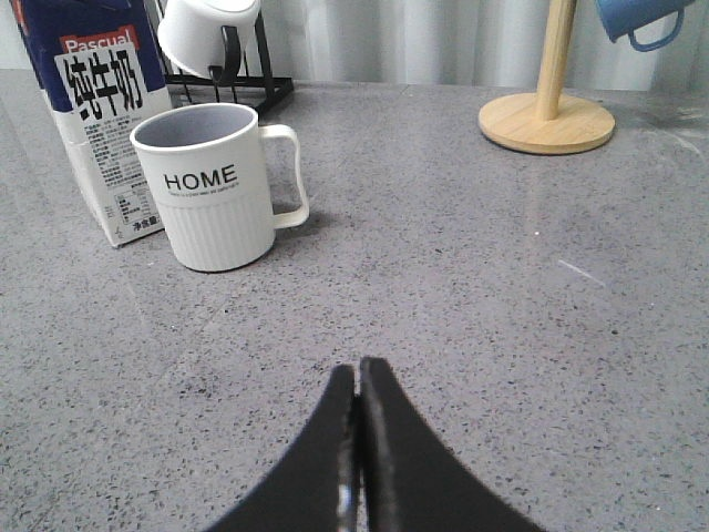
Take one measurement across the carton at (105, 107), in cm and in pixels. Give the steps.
Real span ≈ 7.5 cm
Edges: (57, 126), (165, 86)
Span in the image = √((165 − 57)² + (126 − 86)²) = 115 px
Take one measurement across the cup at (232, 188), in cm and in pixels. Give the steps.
Real span ≈ 11.1 cm
Edges: (200, 104), (259, 257)
Span in the image = √((259 − 200)² + (257 − 104)²) = 164 px
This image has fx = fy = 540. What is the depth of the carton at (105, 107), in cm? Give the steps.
Distance = focal length × real span / span in the image = 540 × 7.5 / 115 = 35.2 cm
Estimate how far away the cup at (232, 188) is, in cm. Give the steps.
Distance = focal length × real span / span in the image = 540 × 11.1 / 164 = 36.5 cm
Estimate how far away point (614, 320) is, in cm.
30.4
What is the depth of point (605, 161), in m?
0.462
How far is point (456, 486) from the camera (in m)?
0.070
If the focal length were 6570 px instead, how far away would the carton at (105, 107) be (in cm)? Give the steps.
Distance = focal length × real span / span in the image = 6570 × 7.5 / 115 = 428.5 cm
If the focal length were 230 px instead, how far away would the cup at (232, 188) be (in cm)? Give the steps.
Distance = focal length × real span / span in the image = 230 × 11.1 / 164 = 15.6 cm
